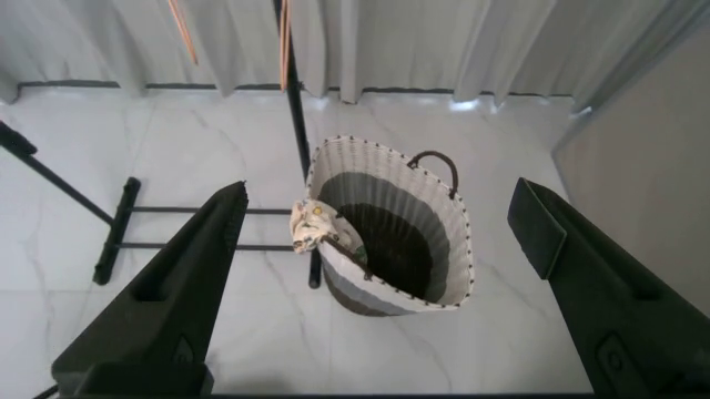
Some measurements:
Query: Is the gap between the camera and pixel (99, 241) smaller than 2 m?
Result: yes
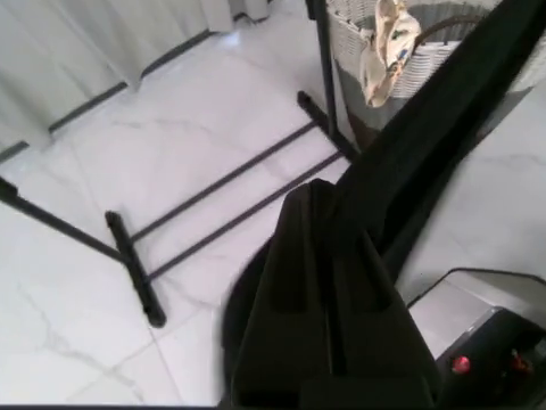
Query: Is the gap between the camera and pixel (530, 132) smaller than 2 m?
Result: yes
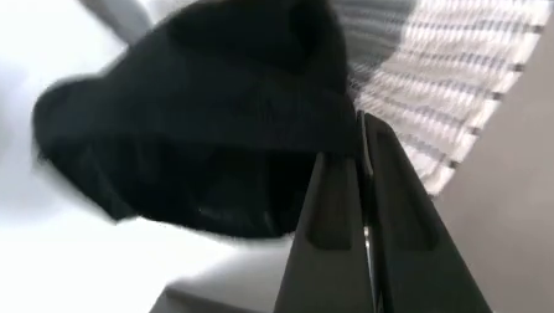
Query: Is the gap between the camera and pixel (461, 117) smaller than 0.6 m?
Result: yes
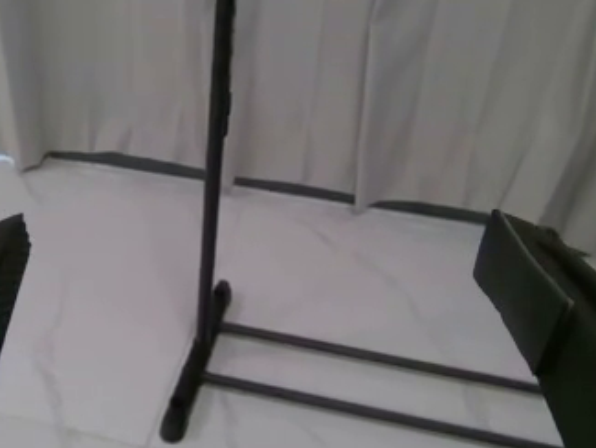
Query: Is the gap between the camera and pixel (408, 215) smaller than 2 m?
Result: yes
